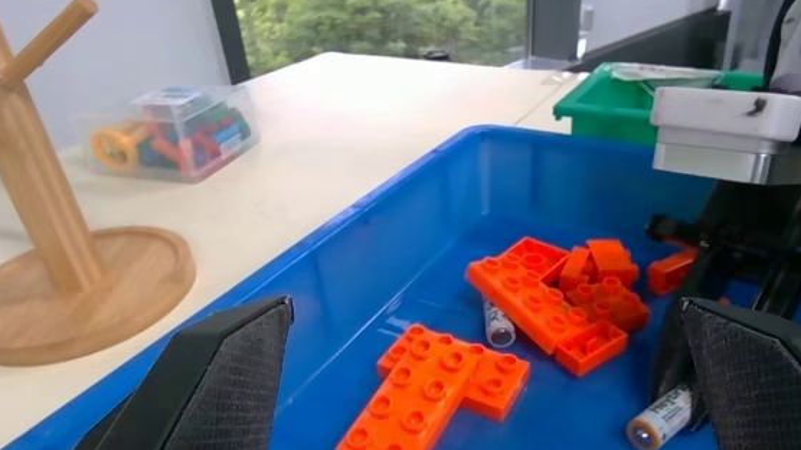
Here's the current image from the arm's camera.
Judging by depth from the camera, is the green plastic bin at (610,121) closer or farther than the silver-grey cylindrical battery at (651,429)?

Farther.

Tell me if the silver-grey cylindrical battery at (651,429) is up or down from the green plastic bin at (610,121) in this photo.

Down.

